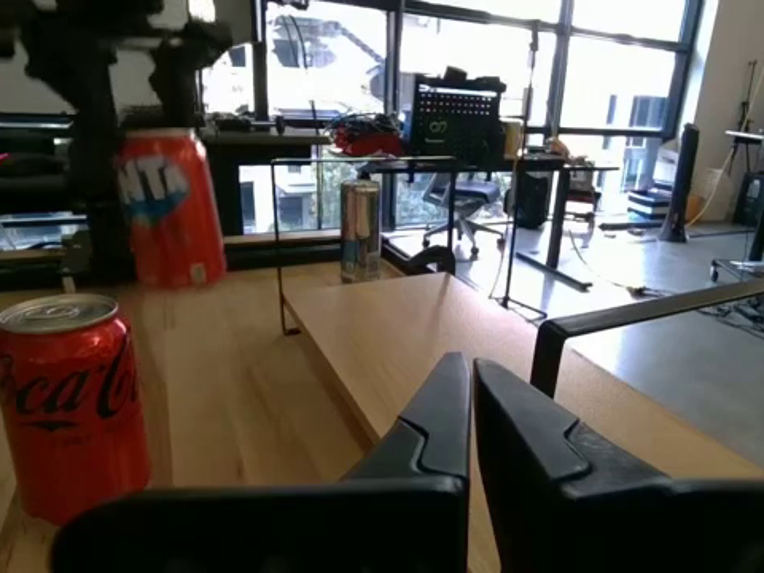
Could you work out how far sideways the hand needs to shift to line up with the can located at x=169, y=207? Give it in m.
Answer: left 0.210
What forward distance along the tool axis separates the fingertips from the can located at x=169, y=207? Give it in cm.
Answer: 29.0
